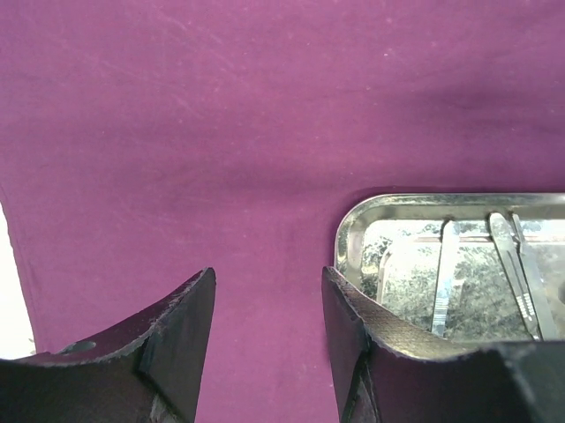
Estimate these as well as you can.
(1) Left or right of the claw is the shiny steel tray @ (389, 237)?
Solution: right
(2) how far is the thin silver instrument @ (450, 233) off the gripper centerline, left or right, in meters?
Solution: right 0.123 m
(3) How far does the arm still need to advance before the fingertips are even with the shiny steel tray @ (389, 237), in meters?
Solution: 0.068 m
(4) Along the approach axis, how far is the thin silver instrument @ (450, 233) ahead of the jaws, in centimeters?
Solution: 6.9 cm
